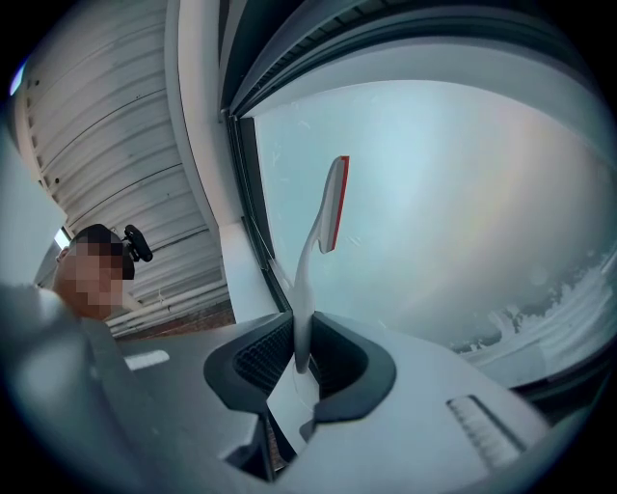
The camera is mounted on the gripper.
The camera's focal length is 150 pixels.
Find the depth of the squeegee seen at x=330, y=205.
around 0.118 m
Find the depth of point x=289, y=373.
around 0.508 m
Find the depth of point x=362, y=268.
around 0.199 m
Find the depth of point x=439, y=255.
around 0.095 m
